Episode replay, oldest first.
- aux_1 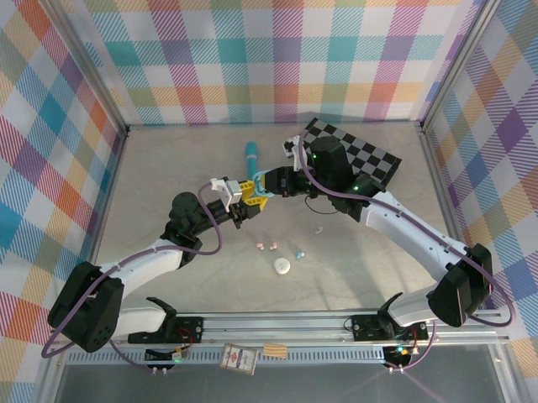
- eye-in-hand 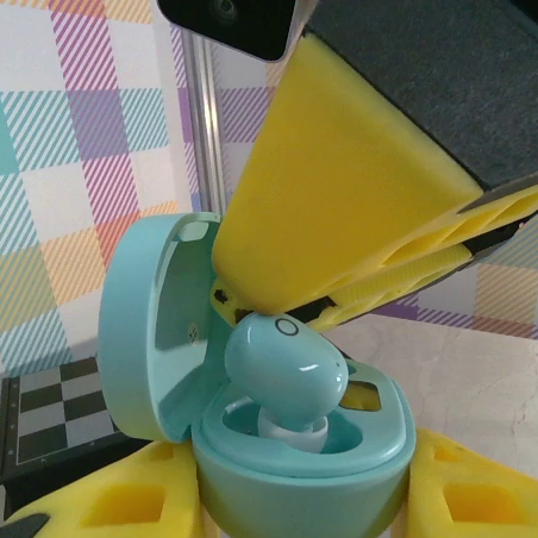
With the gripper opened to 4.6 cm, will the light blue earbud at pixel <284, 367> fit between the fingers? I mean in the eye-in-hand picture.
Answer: yes
